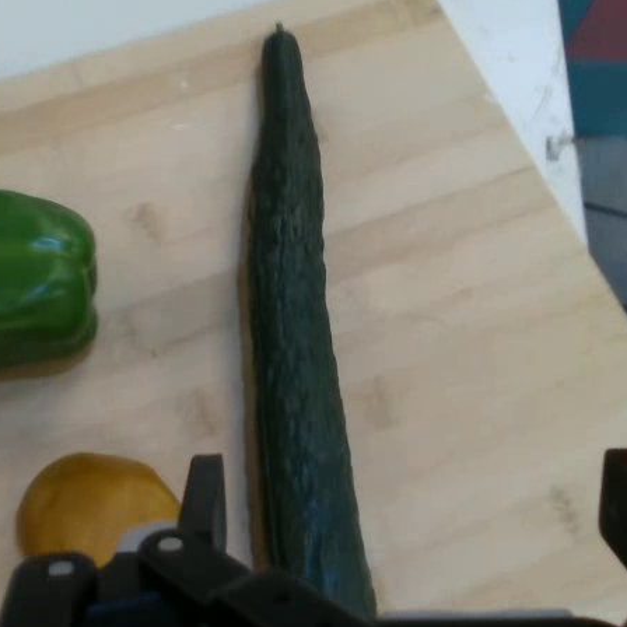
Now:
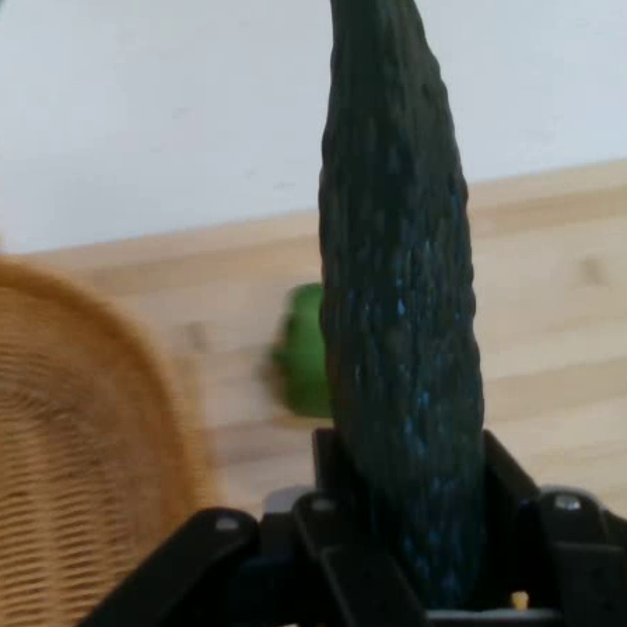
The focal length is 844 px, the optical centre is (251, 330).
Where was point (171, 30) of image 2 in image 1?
out of view
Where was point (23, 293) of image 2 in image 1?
out of view
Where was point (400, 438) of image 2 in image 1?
moved
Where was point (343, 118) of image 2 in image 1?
moved
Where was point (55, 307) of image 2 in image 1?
out of view
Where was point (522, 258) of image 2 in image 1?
[226, 119]
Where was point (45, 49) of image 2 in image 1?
out of view
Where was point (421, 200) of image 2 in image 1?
moved
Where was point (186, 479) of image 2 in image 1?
out of view
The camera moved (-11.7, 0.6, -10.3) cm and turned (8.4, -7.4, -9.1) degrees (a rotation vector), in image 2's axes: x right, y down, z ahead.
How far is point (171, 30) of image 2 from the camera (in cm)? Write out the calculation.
Same point in image 1: out of view, so can't triangulate
Depth ≈ 66.5 cm
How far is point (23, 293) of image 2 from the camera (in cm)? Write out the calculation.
Same point in image 1: out of view, so can't triangulate
Depth ≈ 46.4 cm
